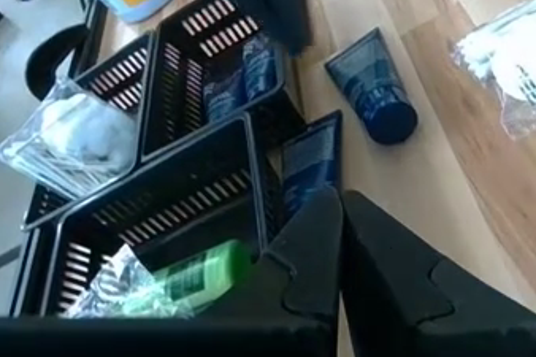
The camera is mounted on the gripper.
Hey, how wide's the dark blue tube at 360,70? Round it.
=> roughly 0.03 m
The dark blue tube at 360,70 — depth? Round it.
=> roughly 0.32 m
